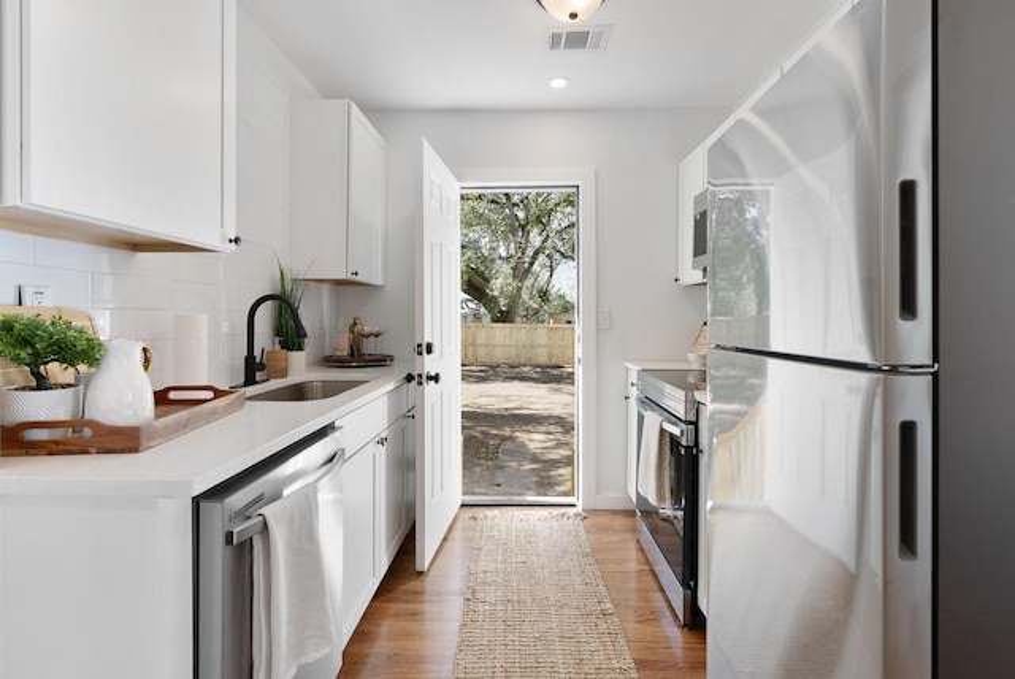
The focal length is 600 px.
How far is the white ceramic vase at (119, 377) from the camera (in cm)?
125.1
